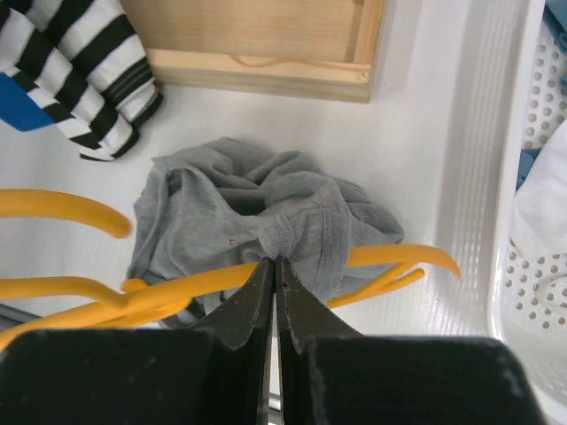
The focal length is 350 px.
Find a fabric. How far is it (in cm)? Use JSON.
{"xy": [225, 203], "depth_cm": 26.5}
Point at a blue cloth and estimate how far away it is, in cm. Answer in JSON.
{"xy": [20, 112], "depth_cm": 41.1}
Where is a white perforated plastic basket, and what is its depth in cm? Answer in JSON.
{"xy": [528, 301], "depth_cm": 29.1}
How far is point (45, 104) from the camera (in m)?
0.351
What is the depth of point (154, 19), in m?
0.388
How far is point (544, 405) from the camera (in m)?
0.214
